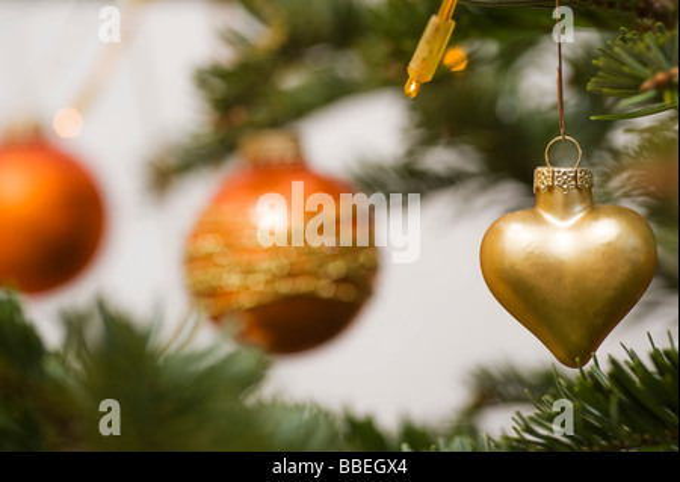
Exceeds 40 mm in width: the orange bauble at [275, 272]?
Answer:
Yes.
distance from camera to the orange bauble at [275, 272]? [mm] Just the number.
Answer:
414
Roughly how long would you say the gold metal ornament cap at [271, 148] is? [mm] Just the number.
Answer:
21
